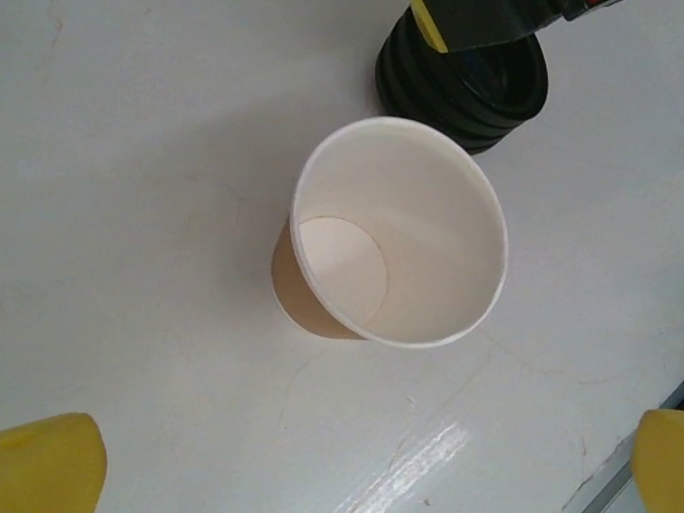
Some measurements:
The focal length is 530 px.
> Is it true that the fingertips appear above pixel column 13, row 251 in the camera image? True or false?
false
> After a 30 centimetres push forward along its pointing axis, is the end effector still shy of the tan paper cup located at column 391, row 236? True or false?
false
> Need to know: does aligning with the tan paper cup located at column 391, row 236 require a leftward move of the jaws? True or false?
false
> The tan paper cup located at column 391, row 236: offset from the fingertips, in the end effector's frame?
right 1.4 centimetres, down 4.4 centimetres, forward 17.9 centimetres
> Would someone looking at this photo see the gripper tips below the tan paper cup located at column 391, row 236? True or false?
true
